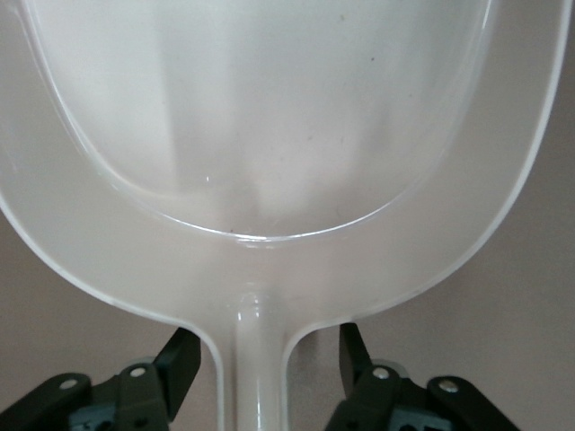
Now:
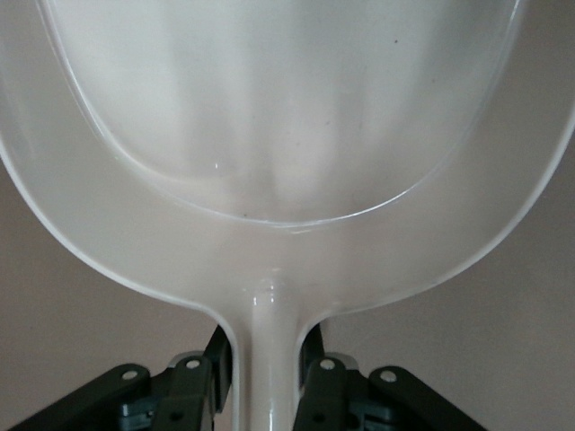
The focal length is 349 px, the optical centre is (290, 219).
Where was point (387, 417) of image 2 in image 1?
on the gripper
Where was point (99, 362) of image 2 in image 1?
[74, 355]
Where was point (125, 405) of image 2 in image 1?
on the gripper
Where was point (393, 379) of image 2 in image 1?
on the gripper
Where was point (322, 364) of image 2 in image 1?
on the gripper
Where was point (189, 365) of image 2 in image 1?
on the gripper
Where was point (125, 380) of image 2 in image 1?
on the gripper
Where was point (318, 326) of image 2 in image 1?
on the gripper
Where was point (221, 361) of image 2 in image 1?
on the gripper
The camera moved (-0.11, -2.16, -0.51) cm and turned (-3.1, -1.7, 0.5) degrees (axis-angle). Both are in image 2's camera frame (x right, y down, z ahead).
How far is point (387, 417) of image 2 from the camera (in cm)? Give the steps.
In image 1: it moves with the camera, so can't triangulate
Depth by eye ≈ 10.3 cm
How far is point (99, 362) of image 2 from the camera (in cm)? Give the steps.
In image 1: (74, 355)
Lens distortion: small
Without the rotation = (74, 355) rotated by (3.1, 1.7, -0.5) degrees = (93, 333)
Parallax in y = 333 - 362 = -29 px
Pixels from centre = 333 - 219 = 114 px
Depth = (focal length * move down - pixels from centre * move ahead) / parallax = (349 * (-2.16) - 114 * (-0.51)) / (-29) = (-753.84 - (-58.14)) / (-29) = -695.7 / (-29) = 24.0 cm
